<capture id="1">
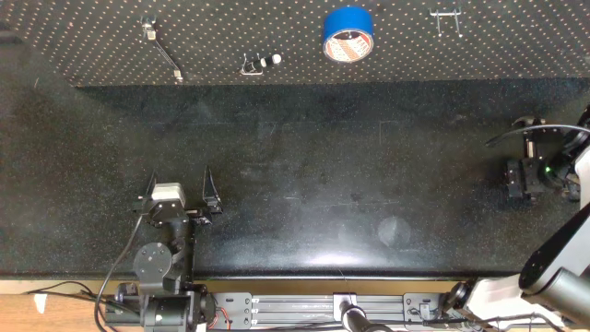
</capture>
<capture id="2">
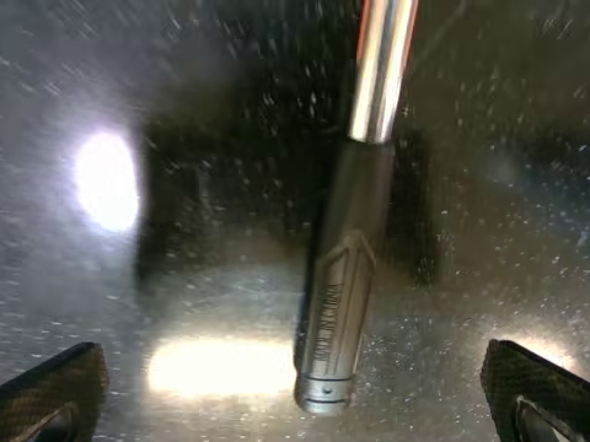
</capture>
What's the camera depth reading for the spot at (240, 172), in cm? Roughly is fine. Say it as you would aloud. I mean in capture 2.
ten centimetres

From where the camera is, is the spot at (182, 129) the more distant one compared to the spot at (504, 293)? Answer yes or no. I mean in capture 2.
no

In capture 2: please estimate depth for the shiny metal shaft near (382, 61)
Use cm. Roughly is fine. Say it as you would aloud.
nine centimetres

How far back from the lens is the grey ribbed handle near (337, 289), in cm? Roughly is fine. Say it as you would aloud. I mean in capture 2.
eleven centimetres

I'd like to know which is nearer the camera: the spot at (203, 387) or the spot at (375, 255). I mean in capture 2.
the spot at (375, 255)

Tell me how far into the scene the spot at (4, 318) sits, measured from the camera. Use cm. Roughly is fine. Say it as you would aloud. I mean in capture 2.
twelve centimetres

